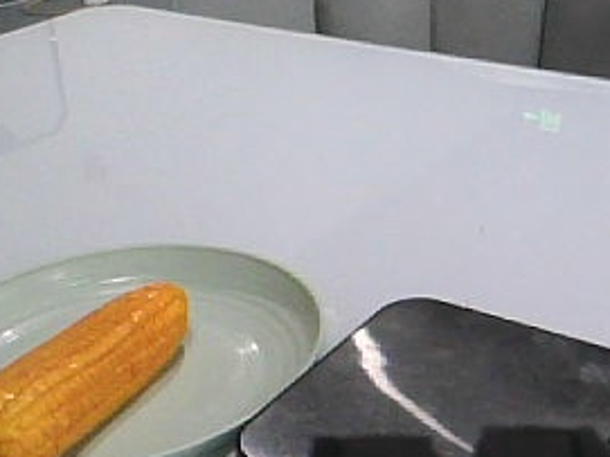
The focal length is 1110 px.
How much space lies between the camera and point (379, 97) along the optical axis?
3.000 feet

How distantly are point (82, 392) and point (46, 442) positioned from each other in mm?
28

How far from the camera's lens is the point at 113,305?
0.542 meters

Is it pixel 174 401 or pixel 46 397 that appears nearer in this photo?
pixel 46 397

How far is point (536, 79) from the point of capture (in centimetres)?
92.9

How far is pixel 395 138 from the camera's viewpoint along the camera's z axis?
830 mm

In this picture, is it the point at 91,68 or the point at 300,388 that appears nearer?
the point at 300,388

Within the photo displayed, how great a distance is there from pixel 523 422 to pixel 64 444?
0.196 metres

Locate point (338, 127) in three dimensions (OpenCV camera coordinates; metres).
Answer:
(0.026, -0.079, 0.862)

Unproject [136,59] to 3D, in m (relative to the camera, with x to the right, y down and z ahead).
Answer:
(-0.155, -0.157, 1.052)

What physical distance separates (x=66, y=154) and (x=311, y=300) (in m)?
0.347

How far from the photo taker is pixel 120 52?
1.077 meters

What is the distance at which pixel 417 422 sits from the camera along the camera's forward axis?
0.448 meters

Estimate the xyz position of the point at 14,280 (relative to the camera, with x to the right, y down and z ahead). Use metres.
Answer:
(-0.152, 0.027, 0.611)

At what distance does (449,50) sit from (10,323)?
0.782m

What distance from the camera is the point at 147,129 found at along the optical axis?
88.4cm

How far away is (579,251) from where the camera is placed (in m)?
0.649

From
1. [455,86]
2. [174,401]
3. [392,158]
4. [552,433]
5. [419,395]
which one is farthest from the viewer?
[455,86]

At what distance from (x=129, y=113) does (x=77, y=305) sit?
334 mm

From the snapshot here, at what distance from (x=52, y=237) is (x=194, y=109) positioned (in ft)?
0.773

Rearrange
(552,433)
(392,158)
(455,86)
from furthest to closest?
(455,86) → (392,158) → (552,433)

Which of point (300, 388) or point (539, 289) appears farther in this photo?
point (539, 289)

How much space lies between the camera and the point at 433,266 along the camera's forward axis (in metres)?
0.643
